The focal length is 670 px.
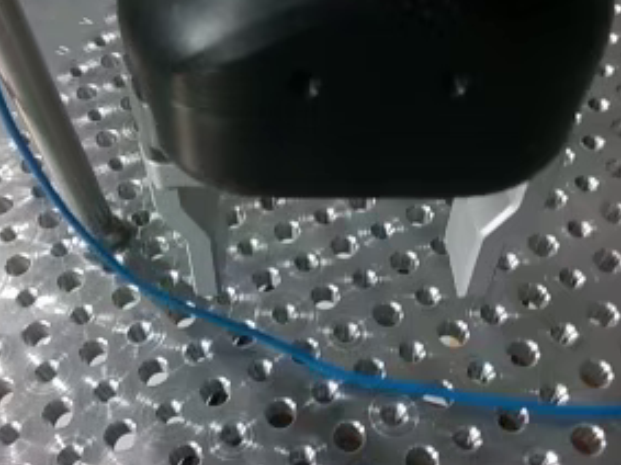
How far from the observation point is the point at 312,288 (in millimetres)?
209

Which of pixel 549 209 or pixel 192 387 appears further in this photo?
pixel 549 209

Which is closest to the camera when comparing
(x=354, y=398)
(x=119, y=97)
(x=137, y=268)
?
(x=354, y=398)

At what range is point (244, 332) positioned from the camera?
0.656 feet

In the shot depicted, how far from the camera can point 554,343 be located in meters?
0.196

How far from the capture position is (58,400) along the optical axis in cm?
19.0

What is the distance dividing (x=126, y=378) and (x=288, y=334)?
49 millimetres

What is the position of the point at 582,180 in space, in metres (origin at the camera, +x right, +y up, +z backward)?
(0.094, 0.018, -0.234)

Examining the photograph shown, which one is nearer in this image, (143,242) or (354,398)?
(354,398)

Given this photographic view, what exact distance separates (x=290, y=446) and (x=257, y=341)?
3.4 cm

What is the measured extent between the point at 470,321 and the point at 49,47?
20.8cm

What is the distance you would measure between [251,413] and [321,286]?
0.046 m

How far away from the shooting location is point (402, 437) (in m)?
0.180

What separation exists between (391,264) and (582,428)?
0.073 meters

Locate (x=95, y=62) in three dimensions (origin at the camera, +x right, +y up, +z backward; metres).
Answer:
(-0.089, 0.071, -0.277)

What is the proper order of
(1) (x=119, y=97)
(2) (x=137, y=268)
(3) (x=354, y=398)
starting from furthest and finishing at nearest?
(1) (x=119, y=97)
(2) (x=137, y=268)
(3) (x=354, y=398)

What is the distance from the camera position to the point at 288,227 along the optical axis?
225 millimetres

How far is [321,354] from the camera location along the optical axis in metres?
0.196

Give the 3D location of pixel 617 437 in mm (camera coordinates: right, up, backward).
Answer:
(82, -55, -179)

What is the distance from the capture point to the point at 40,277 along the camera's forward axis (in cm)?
21.5

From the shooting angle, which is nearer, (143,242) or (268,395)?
(268,395)

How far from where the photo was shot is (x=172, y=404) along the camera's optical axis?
188mm

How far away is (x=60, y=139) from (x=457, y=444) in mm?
136
